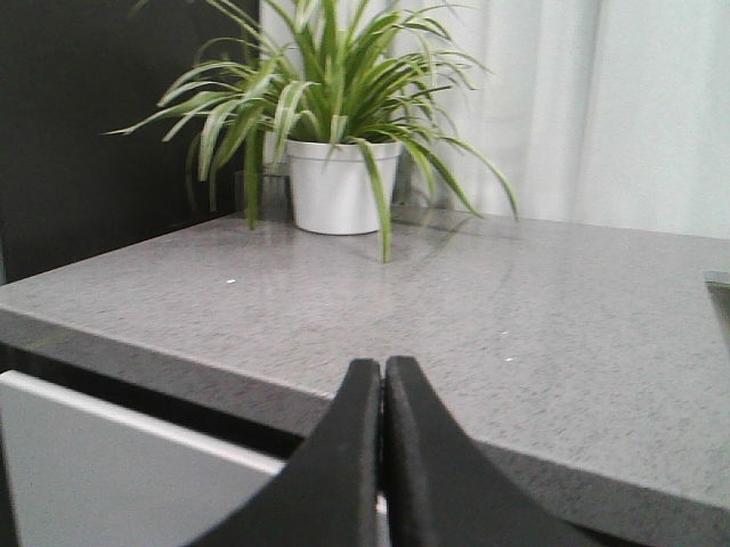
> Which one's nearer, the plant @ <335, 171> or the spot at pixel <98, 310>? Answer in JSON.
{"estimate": "spot at pixel <98, 310>"}
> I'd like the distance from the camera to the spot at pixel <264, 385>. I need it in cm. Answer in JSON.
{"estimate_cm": 41.2}
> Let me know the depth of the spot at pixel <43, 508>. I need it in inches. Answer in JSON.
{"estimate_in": 22.0}
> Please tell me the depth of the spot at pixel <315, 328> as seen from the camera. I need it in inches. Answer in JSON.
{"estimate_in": 19.5}
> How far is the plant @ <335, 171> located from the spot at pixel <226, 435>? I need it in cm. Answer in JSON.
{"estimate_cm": 40.5}
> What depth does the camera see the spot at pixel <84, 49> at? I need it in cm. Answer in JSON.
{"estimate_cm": 70.9}
